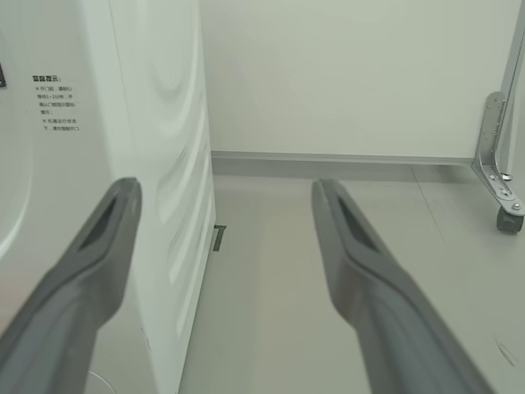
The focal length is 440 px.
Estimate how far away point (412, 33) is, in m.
0.85
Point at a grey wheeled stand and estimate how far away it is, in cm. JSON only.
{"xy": [513, 211], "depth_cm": 82.3}
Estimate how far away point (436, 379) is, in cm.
6.2
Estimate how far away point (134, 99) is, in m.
0.41
